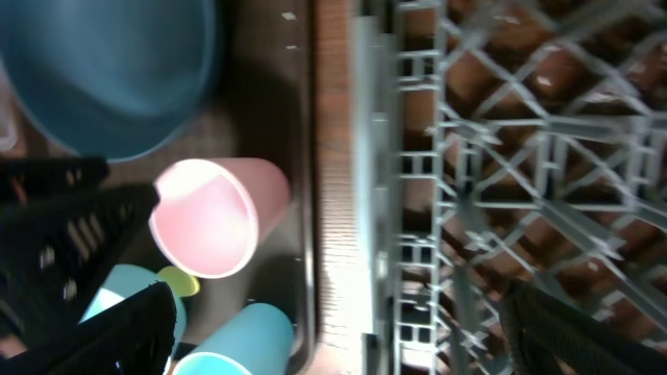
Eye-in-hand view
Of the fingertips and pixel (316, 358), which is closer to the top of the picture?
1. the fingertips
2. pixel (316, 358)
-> 1
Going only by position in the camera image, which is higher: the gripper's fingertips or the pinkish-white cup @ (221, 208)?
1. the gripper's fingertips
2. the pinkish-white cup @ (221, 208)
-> 2
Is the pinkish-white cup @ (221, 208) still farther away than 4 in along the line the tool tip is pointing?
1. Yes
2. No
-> 1
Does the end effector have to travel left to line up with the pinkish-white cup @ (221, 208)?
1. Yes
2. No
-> 1
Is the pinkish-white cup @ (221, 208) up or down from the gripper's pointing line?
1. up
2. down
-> 2
